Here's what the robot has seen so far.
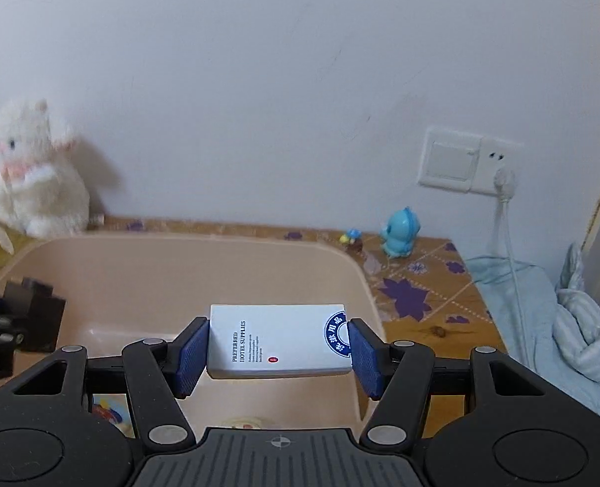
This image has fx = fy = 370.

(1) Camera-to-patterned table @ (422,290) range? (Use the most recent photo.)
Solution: In camera coordinates, the patterned table @ (422,290) has a depth of 464 mm.
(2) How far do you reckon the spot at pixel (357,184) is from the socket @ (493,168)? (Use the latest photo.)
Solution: In the real scene, the spot at pixel (357,184) and the socket @ (493,168) are separated by 221 mm, point to point.
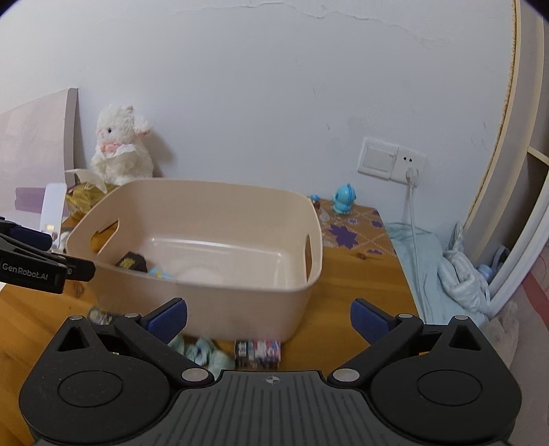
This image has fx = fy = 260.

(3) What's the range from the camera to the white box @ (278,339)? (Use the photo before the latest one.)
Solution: Looking through the camera, the white box @ (278,339) is about 136 mm away.
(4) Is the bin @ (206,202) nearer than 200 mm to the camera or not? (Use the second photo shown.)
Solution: No.
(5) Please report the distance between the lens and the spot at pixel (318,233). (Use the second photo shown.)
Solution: The spot at pixel (318,233) lies at roughly 300 mm from the camera.
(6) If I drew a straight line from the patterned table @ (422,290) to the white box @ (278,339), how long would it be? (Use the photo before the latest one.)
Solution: The straight-line distance between the patterned table @ (422,290) and the white box @ (278,339) is 369 mm.
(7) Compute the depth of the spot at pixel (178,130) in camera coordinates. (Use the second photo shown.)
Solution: The picture puts the spot at pixel (178,130) at a depth of 559 mm.
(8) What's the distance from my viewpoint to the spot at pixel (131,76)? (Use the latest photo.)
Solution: From where the picture was taken, the spot at pixel (131,76) is about 467 mm away.
